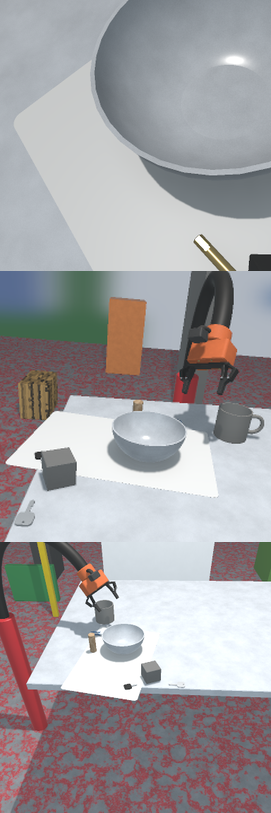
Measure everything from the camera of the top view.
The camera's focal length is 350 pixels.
Q: Less than 43 centimeters from the camera: is that where the spot at pixel (203, 57) is? Reply YES or NO.
A: YES.
Q: Is the spot at pixel (257, 82) in front of the spot at pixel (12, 79), as seen from the camera? Reply YES or NO.
A: YES.
Q: Which has the larger distance to the camera, the spot at pixel (92, 172) or the spot at pixel (69, 83)?
A: The spot at pixel (69, 83).
Q: dist the spot at pixel (226, 85) to the bowl @ (231, 77)?
A: 0.7 centimeters.
Q: please estimate depth for the bowl @ (231, 77)
A: 27.2 centimeters.
Q: Find the distance between the spot at pixel (134, 180) and the camera.
A: 26.2 centimeters.
